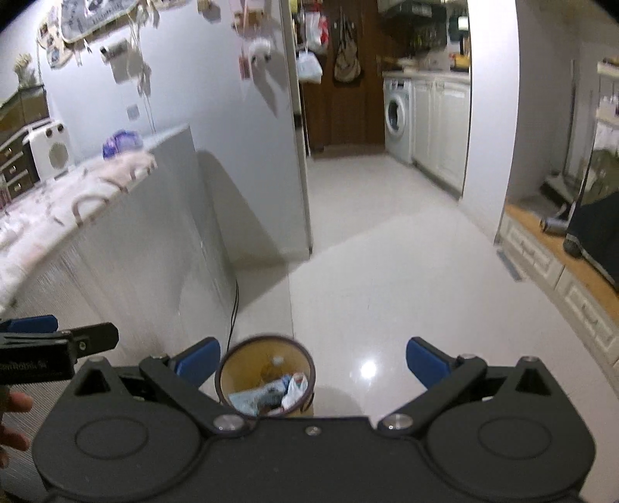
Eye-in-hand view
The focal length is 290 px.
Q1. Distance from the point at <518, 98> to the point at <183, 398>?
1: 157.4 cm 2: 756.8 cm 3: 345.1 cm
A1. 1: 157.4 cm

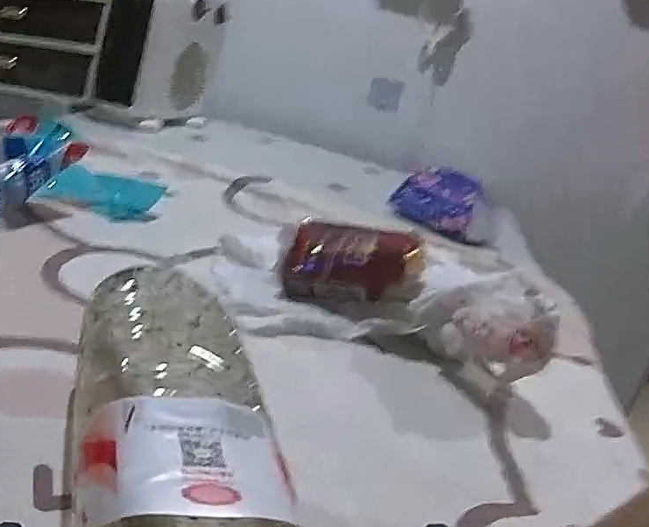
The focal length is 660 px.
Q2. Distance from the point at <246, 106> to the point at <625, 403>?
1: 96.0 cm 2: 57.7 cm
A2. 1: 96.0 cm

